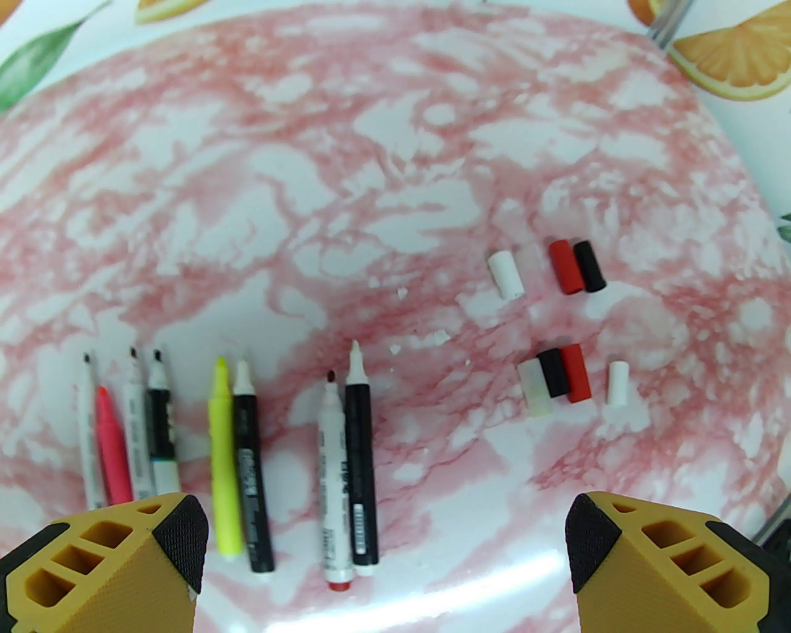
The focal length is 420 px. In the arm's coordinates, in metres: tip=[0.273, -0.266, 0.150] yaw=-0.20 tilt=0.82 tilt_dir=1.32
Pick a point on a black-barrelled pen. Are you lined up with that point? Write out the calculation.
Black-barrelled pen: pixel (359, 464)
Where the gripper would land, going straight down: (349, 483)
Error right in the image ≈ 0.006 m
Error up in the image ≈ 0.010 m
Image right, in the arm's axes = (cos(yaw), sin(yaw)) = (cos(-0.20), sin(-0.20)) = (0.980, -0.199)
Image up, in the arm's axes = (-sin(yaw), cos(yaw)) = (0.199, 0.980)
Move = error right × image right + error up × image up = 0.006 × (0.980, -0.199) + 0.010 × (0.199, 0.980) = (0.008, 0.009) m
Target = tip + move = (0.273, -0.266) + (0.008, 0.009) = (0.281, -0.257) m
Distance to move = √(0.008² + 0.009²) = 0.012 m
Lined up (within 0.02 m)? 0.012 < 0.02, so yes
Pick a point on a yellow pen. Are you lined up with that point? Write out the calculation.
Yellow pen: pixel (224, 458)
Where the gripper would land, going straight down: (349, 483)
Error right in the image ≈ -0.072 m
Error up in the image ≈ 0.011 m
Image right, in the arm's axes = (cos(yaw), sin(yaw)) = (cos(-0.20), sin(-0.20)) = (0.980, -0.199)
Image up, in the arm's axes = (-sin(yaw), cos(yaw)) = (0.199, 0.980)
Move = error right × image right + error up × image up = -0.072 × (0.980, -0.199) + 0.011 × (0.199, 0.980) = (-0.068, 0.025) m
Target = tip + move = (0.273, -0.266) + (-0.068, 0.025) = (0.205, -0.241) m
Distance to move = √((-0.068)² + 0.025²) = 0.072 m
Lined up (within 0.02 m)? 0.072 ≥ 0.02, so no
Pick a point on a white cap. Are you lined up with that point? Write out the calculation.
White cap: pixel (506, 276)
Where the gripper would land, going straight down: (349, 483)
Error right in the image ≈ 0.101 m
Error up in the image ≈ 0.127 m
Image right, in the arm's axes = (cos(yaw), sin(yaw)) = (cos(-0.20), sin(-0.20)) = (0.980, -0.199)
Image up, in the arm's axes = (-sin(yaw), cos(yaw)) = (0.199, 0.980)
Move = error right × image right + error up × image up = 0.101 × (0.980, -0.199) + 0.127 × (0.199, 0.980) = (0.124, 0.104) m
Target = tip + move = (0.273, -0.266) + (0.124, 0.104) = (0.397, -0.162) m
Distance to move = √(0.124² + 0.104²) = 0.162 m
Lined up (within 0.02 m)? 0.162 ≥ 0.02, so no
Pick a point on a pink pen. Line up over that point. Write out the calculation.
Pink pen: pixel (115, 450)
Where the gripper would land, going straight down: (349, 483)
Error right in the image ≈ -0.147 m
Error up in the image ≈ 0.007 m
Image right, in the arm's axes = (cos(yaw), sin(yaw)) = (cos(-0.20), sin(-0.20)) = (0.980, -0.199)
Image up, in the arm's axes = (-sin(yaw), cos(yaw)) = (0.199, 0.980)
Move = error right × image right + error up × image up = -0.147 × (0.980, -0.199) + 0.007 × (0.199, 0.980) = (-0.143, 0.036) m
Target = tip + move = (0.273, -0.266) + (-0.143, 0.036) = (0.130, -0.230) m
Distance to move = √((-0.143)² + 0.036²) = 0.147 m
Lined up before the move (within 0.02 m)? 0.147 ≥ 0.02, so no
